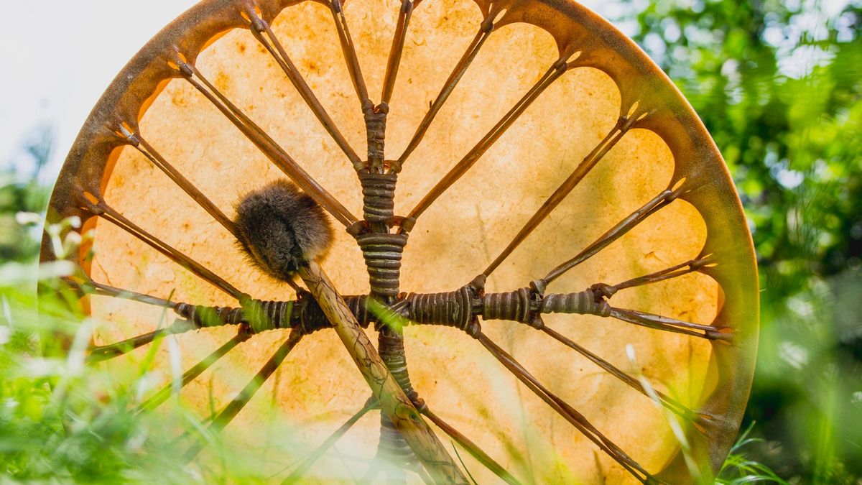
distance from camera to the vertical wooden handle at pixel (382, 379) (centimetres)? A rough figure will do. 42 cm
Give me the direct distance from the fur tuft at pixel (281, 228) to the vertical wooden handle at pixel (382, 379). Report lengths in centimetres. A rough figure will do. 11 cm
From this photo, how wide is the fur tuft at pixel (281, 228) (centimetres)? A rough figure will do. 6 cm
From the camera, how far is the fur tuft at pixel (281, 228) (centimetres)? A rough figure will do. 42 cm
